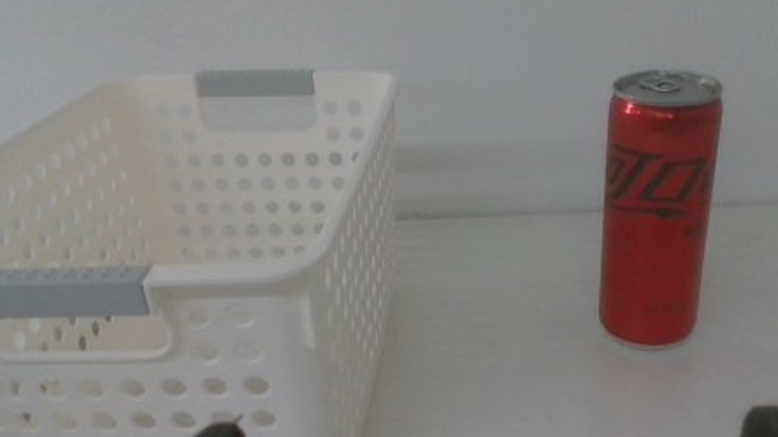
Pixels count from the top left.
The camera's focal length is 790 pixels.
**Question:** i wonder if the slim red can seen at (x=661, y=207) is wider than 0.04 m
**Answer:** yes

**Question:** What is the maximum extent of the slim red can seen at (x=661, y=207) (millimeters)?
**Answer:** The true length of the slim red can seen at (x=661, y=207), not its pixel size, is 153 mm.

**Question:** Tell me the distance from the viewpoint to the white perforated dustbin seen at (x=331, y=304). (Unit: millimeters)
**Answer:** The white perforated dustbin seen at (x=331, y=304) is at a depth of 308 mm.

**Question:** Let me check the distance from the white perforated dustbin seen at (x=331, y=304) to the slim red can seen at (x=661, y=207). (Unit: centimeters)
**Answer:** The distance from the white perforated dustbin seen at (x=331, y=304) to the slim red can seen at (x=661, y=207) is 19 cm.

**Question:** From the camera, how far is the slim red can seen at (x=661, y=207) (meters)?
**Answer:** The slim red can seen at (x=661, y=207) sits 0.41 m from the camera.

